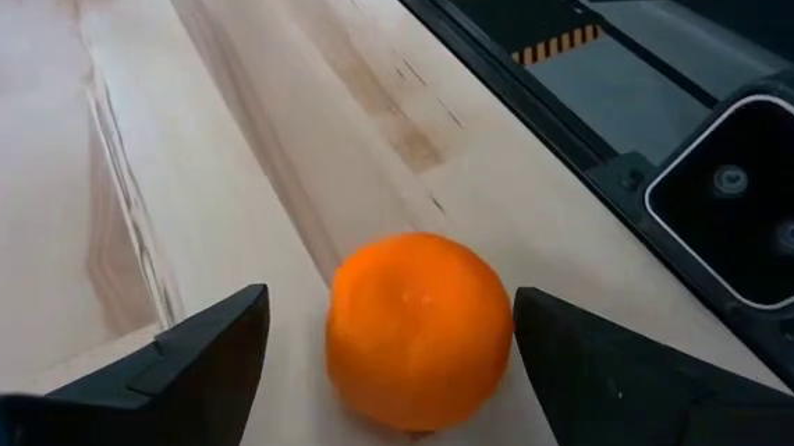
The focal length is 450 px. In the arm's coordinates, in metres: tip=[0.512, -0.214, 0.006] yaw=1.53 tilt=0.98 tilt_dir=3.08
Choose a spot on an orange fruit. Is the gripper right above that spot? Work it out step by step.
Orange fruit: at (419, 328)
Spot straight below the gripper: (401, 308)
Offset right in the picture ≈ 0.001 m
Offset up in the picture ≈ -0.012 m
Picture right, in the arm's axes = (cos(yaw), sin(yaw)) = (cos(1.53), sin(1.53)) = (0.041, 0.999)
Picture up, in the arm's axes = (-sin(yaw), cos(yaw)) = (-0.999, 0.041)
Move = offset right × picture right + offset up × picture up = 0.001 × (0.041, 0.999) + (-0.012) × (-0.999, 0.041) = (0.012, 0.001) m
New position = tip + move = (0.512, -0.214) + (0.012, 0.001) = (0.524, -0.213) m
Length of the move = √(0.012² + 0.001²) = 0.012 m
Lined up (within 0.02 m)? 0.012 < 0.02, so yes
